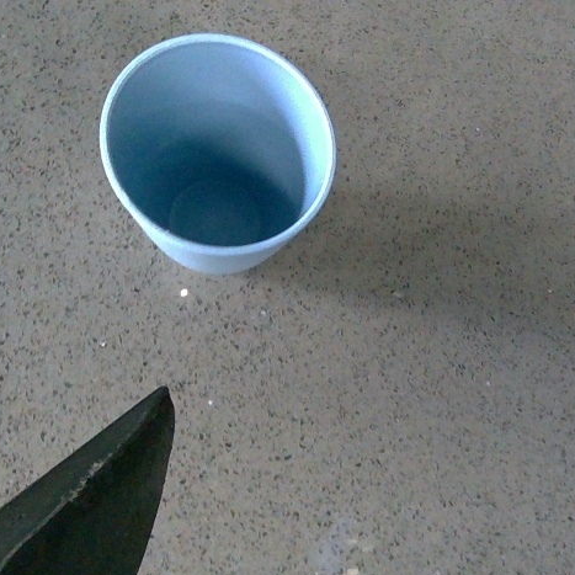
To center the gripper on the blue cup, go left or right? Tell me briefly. Pretty sure it's left.
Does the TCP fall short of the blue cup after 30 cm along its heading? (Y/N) N
